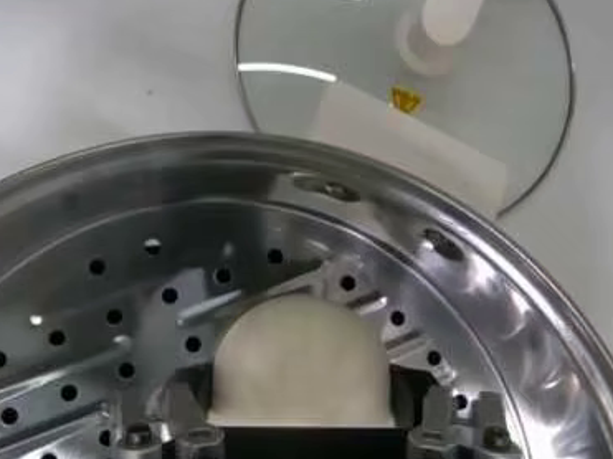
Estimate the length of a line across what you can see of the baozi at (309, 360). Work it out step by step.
Actual size ≈ 7.6 cm
Opposite edges: (213, 360), (389, 360)
Size in pixels = 389 - 213 = 176 px
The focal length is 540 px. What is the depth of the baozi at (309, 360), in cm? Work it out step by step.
Distance = focal length × actual size / size in pixels = 540 × 7.6 / 176 = 23.3 cm
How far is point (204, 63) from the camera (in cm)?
41.3
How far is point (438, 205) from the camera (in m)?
0.18
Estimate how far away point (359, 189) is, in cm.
18.7
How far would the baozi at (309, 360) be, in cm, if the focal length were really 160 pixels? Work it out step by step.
Distance = focal length × actual size / size in pixels = 160 × 7.6 / 176 = 6.9 cm
